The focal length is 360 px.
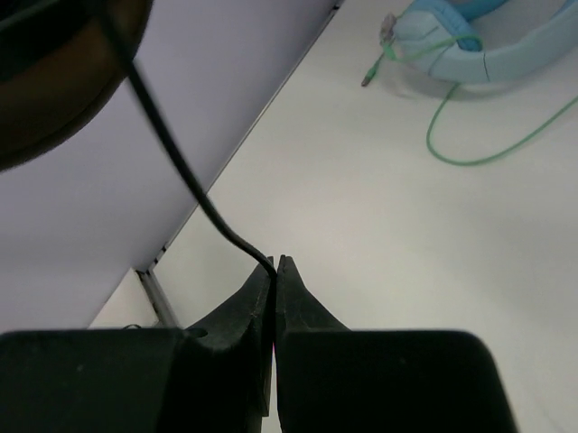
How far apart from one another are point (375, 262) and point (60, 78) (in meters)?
0.347

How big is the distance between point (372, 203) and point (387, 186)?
2.8 cm

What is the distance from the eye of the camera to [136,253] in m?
0.728

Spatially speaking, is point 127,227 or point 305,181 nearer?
point 305,181

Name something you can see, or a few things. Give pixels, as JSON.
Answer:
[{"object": "thin dark cable", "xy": [181, 172]}, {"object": "green cable", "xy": [467, 164]}]

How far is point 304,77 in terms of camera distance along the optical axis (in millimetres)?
645

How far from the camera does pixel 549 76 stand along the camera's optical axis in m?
0.368

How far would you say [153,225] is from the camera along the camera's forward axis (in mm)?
722

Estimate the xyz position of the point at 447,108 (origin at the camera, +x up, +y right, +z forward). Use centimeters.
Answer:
(13.4, 19.0, 42.9)

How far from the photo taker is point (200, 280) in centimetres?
58.7

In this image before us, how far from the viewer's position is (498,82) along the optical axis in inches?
15.81

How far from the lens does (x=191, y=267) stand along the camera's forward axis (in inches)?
24.25

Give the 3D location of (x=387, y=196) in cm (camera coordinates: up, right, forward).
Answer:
(2.8, 11.7, 43.0)

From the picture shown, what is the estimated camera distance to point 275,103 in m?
0.669

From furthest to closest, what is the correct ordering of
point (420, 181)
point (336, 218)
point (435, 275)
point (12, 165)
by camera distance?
point (336, 218), point (420, 181), point (435, 275), point (12, 165)

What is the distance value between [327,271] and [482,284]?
0.174m

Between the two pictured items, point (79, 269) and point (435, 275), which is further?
point (79, 269)

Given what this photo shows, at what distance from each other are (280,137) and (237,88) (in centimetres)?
16.8
